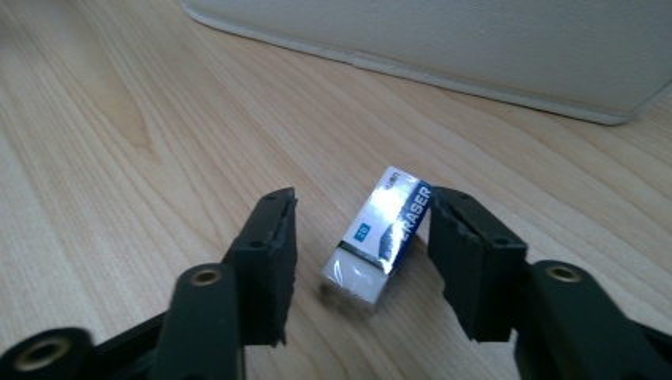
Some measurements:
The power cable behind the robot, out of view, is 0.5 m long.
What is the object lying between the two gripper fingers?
a wrapped eraser
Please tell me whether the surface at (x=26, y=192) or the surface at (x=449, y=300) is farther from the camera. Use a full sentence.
For the surface at (x=26, y=192) versus the surface at (x=449, y=300), the deeper object is the surface at (x=26, y=192).
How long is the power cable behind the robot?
0.5 m
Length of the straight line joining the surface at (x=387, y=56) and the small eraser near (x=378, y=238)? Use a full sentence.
The direct distance between the surface at (x=387, y=56) and the small eraser near (x=378, y=238) works out to 3.2 inches.
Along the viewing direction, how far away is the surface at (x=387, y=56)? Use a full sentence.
The image puts the surface at (x=387, y=56) at a depth of 5.6 inches.
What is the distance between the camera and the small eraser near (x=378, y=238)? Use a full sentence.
Seen from the camera, the small eraser near (x=378, y=238) lies at a depth of 3.9 inches.
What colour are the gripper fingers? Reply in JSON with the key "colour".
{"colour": "black"}
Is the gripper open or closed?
The gripper is open.
